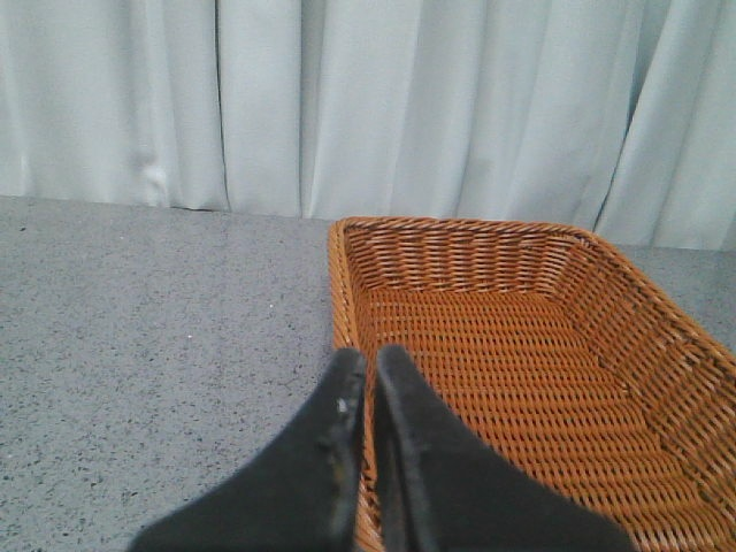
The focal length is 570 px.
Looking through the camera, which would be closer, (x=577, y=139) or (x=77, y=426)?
(x=77, y=426)

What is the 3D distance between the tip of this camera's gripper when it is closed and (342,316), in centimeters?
23.0

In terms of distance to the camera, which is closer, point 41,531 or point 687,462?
point 41,531

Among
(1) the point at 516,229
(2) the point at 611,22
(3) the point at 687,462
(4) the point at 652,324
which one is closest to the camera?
(3) the point at 687,462

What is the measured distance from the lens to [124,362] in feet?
1.279

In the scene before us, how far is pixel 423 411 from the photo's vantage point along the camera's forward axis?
0.084 metres

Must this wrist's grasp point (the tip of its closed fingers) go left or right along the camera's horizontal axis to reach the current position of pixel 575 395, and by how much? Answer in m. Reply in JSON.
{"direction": "right", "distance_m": 0.141}

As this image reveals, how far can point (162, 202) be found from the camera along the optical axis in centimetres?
63.0

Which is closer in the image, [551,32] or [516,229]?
[516,229]

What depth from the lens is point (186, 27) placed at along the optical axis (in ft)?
1.759

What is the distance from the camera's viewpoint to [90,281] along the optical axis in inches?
18.87

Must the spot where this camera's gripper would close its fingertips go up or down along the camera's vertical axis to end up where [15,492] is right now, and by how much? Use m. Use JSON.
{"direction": "down", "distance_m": 0.088}

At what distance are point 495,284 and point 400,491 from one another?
0.446 metres

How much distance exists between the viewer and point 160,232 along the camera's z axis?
57.5cm

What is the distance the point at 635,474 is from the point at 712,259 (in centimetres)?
43.4

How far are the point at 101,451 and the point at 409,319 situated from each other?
0.762ft

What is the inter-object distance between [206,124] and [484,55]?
0.296 m

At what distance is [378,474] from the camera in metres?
0.102

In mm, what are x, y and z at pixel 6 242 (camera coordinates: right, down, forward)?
(-333, -10, 526)

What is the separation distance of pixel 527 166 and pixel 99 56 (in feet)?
1.471

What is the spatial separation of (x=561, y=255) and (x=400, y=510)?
462 millimetres

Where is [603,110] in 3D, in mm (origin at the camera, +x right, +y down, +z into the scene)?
(242, -147, 590)

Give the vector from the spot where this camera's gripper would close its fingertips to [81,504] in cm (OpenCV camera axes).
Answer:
(-14.4, 9.3, 17.1)

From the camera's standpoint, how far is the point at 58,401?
1.148ft

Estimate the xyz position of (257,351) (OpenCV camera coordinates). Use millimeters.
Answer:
(-82, 72, 415)

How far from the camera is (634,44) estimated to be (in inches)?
22.63

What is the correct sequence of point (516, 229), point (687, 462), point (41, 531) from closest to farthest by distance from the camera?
1. point (41, 531)
2. point (687, 462)
3. point (516, 229)
